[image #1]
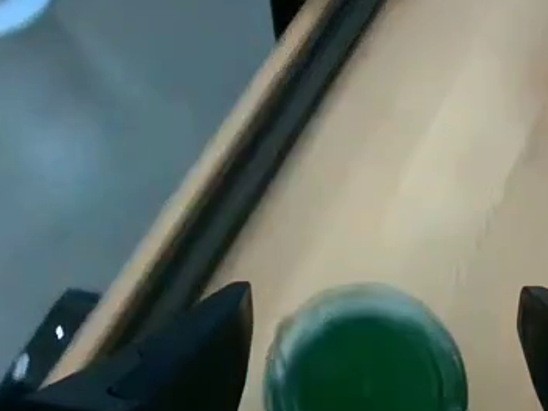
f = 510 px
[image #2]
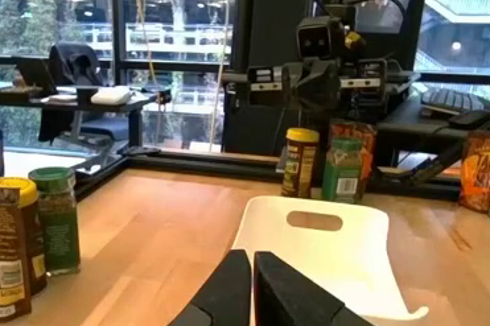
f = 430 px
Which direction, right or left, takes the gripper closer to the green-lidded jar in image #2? left
